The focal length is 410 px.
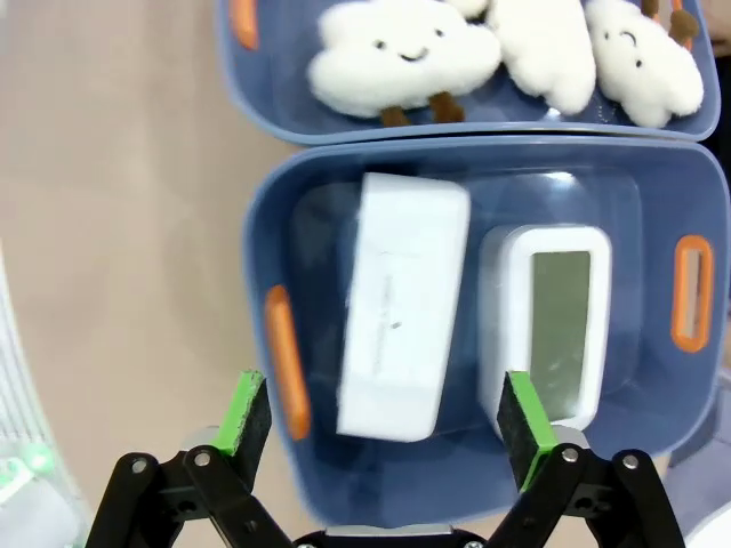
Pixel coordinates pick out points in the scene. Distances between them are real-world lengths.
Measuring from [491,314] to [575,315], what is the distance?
0.166 feet

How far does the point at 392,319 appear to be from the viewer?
0.190 meters

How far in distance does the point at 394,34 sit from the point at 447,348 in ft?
0.544

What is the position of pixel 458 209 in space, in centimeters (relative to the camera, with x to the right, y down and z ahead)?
(4.2, -3.3, 18.4)

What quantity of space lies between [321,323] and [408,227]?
104 mm

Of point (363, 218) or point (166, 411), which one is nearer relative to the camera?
point (363, 218)

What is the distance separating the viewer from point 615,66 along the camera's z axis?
0.208 meters

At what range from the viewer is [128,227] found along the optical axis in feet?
0.817

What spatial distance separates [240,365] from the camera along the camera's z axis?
0.269 m

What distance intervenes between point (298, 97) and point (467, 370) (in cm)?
21.2

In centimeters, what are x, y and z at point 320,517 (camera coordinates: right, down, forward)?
(-2.4, 12.5, 19.5)

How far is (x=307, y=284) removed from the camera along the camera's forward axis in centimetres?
25.7

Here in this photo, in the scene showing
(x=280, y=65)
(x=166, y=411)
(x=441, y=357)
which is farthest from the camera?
(x=166, y=411)

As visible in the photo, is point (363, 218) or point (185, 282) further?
point (185, 282)

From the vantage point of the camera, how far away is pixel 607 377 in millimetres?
288

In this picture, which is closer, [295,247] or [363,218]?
[363,218]

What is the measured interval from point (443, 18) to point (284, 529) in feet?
1.232

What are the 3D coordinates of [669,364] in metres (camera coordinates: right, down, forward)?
(0.233, 0.063, 0.253)

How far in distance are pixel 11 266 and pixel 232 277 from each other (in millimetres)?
194

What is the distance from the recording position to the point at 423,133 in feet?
0.542

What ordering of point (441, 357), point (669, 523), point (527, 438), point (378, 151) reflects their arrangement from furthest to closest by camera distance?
point (441, 357) > point (378, 151) > point (527, 438) > point (669, 523)

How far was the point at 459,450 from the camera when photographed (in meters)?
0.263

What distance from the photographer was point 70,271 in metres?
0.248
